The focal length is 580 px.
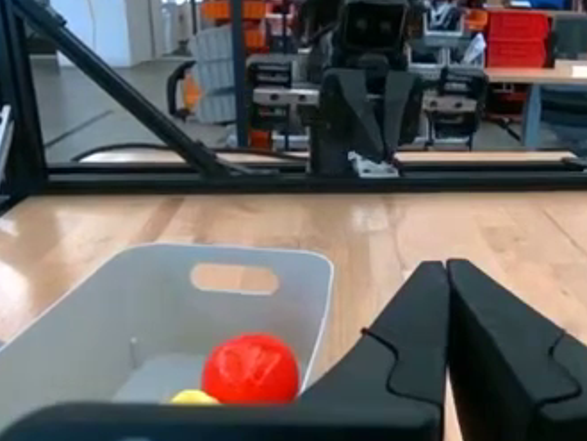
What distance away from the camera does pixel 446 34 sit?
6.824 ft

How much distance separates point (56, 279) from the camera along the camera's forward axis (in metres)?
0.538

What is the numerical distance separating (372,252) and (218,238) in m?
0.157

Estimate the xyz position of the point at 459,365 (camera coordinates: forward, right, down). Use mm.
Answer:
(86, 25, 22)

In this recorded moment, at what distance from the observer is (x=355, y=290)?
1.617ft

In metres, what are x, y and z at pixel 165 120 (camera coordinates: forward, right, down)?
(0.707, -0.148, -0.118)

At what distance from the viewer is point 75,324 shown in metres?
0.345

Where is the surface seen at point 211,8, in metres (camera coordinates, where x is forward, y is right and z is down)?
(2.639, -0.363, -0.956)

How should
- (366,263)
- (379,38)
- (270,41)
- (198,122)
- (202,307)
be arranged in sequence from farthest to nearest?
1. (198,122)
2. (270,41)
3. (366,263)
4. (379,38)
5. (202,307)

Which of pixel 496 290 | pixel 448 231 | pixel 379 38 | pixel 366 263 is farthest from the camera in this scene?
pixel 448 231

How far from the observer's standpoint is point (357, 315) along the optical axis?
1.497 ft

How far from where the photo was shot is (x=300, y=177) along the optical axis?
0.719 metres

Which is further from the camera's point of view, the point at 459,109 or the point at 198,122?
the point at 198,122

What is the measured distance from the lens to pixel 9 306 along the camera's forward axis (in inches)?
19.63

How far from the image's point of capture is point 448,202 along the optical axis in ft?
2.213

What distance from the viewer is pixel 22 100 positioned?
694 mm

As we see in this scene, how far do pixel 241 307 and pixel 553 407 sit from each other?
0.335 meters

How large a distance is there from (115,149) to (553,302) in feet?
2.124

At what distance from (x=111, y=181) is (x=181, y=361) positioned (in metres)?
0.392

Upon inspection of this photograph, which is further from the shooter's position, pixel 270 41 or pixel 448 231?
pixel 270 41

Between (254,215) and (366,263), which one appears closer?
(366,263)

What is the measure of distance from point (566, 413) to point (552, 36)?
2608 mm

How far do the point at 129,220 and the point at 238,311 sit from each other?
31.6 cm
